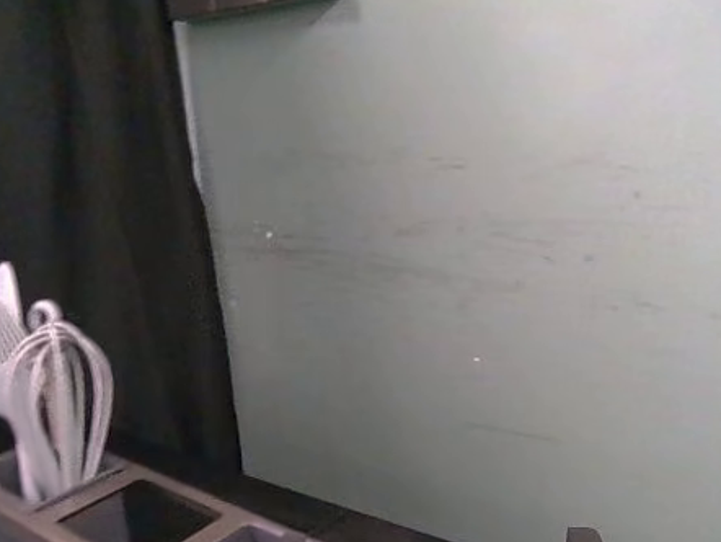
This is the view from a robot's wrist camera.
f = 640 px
[INFO] the spot at (658, 177) observed depth: 63.7 centimeters
[INFO] Euclidean the spot at (325, 15)–the spot at (658, 177): 43.7 centimeters
[INFO] lens-to-spot at (426, 115) distance: 76.1 centimeters
[INFO] the spot at (694, 422) distance from lens: 66.8 centimeters
[INFO] straight-line distance the spot at (609, 175) to the spot at (426, 115): 22.2 centimeters
[INFO] the spot at (485, 528) depth from viewpoint: 84.4 centimeters
